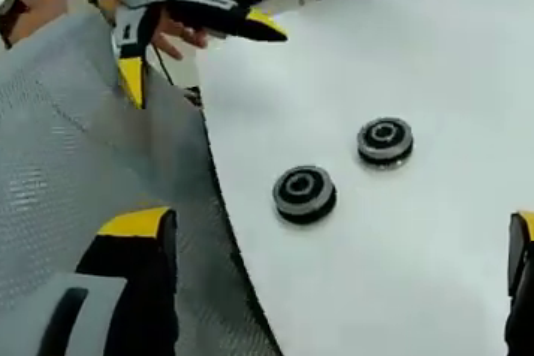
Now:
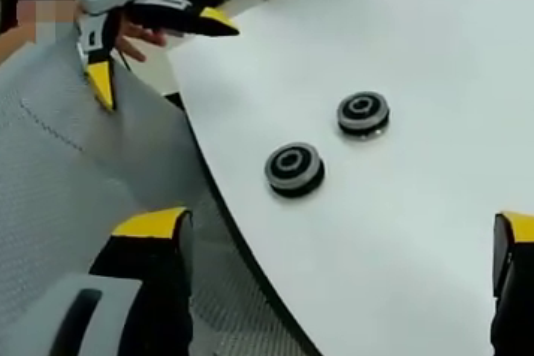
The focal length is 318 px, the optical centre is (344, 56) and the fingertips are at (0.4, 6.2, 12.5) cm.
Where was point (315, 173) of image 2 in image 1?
[326, 201]
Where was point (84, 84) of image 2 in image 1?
[109, 75]
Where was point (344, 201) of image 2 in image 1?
[354, 229]
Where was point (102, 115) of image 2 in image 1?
[127, 111]
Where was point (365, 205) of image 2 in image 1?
[376, 235]
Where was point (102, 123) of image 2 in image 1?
[126, 119]
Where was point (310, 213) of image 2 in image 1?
[317, 240]
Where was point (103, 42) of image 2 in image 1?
[139, 37]
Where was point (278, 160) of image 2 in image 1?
[288, 183]
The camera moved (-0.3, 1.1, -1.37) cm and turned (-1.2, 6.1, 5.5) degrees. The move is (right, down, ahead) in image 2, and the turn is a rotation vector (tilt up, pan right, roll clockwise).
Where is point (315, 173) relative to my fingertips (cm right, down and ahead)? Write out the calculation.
Same point in image 1: (326, 201)
Lens distortion: too large to triangulate
Depth ~ 20.6 cm
Right of the camera ~ -1.9 cm
Down from the camera ~ 8.0 cm
Offset = (right, down, depth) - fingertips = (-1.9, 8.0, 20.6) - (0.4, 6.2, 12.5) = (-2.3, 1.8, 8.1) cm
Between the fingers? no
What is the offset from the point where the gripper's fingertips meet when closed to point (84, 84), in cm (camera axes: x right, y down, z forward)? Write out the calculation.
Same point in image 1: (109, 75)
Lens distortion: too large to triangulate
Depth ~ 21.4 cm
Right of the camera ~ -23.4 cm
Down from the camera ~ 2.5 cm
Offset = (right, down, depth) - fingertips = (-23.4, 2.5, 21.4) - (0.4, 6.2, 12.5) = (-23.8, -3.7, 8.9) cm
Between the fingers? no
